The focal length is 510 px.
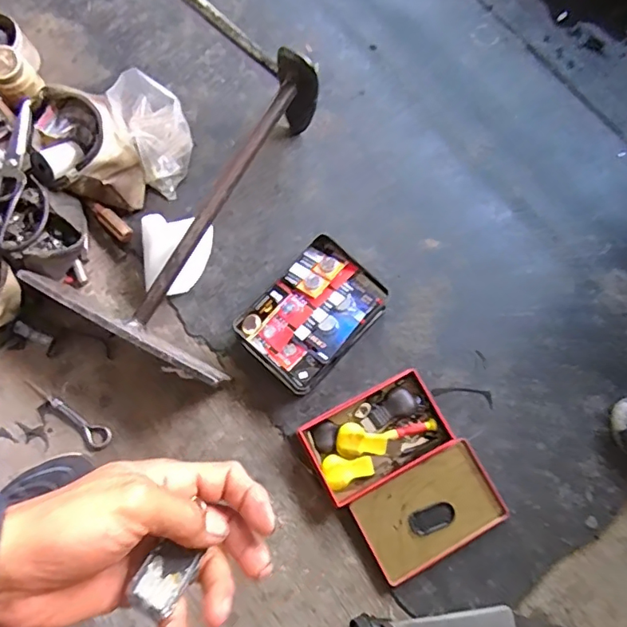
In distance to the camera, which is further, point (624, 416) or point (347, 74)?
point (347, 74)

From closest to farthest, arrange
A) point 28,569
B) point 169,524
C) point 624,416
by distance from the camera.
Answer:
point 28,569, point 169,524, point 624,416

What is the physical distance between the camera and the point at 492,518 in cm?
57.7

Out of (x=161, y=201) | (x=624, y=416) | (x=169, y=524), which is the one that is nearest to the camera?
(x=169, y=524)

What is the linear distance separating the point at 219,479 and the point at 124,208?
0.440 m

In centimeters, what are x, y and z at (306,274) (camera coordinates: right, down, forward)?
(-0.8, -4.6, 59.6)

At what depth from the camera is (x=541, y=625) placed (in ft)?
1.868

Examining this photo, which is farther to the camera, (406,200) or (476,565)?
(406,200)

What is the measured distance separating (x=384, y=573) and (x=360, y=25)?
2.316 ft

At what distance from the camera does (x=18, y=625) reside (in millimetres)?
237

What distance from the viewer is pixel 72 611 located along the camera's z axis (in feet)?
0.843

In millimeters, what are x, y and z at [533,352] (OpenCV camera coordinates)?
(271, 49, 631)

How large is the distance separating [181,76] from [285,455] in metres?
0.512

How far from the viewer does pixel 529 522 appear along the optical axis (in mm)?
584

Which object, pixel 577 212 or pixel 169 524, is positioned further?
pixel 577 212

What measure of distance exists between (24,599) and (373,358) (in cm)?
44.0

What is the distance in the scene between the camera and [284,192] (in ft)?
2.162

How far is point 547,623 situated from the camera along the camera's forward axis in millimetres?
569

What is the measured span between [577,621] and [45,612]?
56.9 cm

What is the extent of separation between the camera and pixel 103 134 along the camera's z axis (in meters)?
0.546

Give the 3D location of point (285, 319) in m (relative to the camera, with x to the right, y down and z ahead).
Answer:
(-0.033, 0.007, 0.587)

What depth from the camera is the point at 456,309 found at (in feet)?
2.080

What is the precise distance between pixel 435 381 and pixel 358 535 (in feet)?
0.650
